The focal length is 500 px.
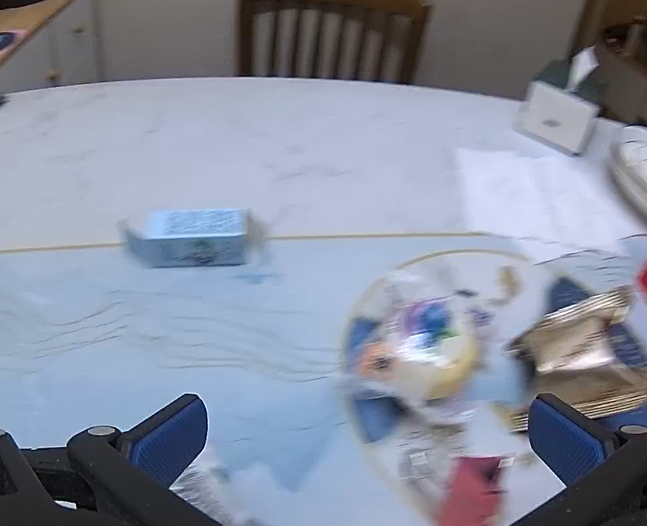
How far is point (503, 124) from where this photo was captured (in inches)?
23.07

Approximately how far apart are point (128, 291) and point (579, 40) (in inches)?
129.44

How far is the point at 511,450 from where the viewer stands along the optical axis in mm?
271

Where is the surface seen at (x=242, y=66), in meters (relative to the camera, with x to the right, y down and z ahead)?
(-0.207, -0.486, 1.168)

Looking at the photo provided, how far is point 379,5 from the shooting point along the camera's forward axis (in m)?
1.055

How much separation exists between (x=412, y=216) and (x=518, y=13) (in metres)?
1.068

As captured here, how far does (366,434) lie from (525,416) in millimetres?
104

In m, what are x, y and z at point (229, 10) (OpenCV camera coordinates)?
(-0.238, -0.609, 1.090)

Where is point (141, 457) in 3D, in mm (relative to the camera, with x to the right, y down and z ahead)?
(-41, 42, 100)

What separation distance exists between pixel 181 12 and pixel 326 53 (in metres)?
0.381

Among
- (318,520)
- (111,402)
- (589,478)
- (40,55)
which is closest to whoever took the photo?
(589,478)

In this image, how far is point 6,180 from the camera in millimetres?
418

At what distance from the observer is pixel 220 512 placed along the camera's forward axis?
0.221 m

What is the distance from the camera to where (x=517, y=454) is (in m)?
0.269

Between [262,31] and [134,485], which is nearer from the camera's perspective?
[134,485]

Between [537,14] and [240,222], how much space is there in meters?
1.221

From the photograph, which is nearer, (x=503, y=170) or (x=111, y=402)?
(x=111, y=402)

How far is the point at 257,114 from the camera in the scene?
1.746 ft

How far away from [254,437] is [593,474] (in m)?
0.222

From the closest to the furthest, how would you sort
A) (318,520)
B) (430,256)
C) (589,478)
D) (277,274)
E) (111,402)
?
(589,478) < (318,520) < (111,402) < (277,274) < (430,256)

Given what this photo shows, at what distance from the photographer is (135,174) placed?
43.5 cm

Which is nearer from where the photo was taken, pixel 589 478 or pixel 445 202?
pixel 589 478

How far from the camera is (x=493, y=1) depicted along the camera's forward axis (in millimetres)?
1134
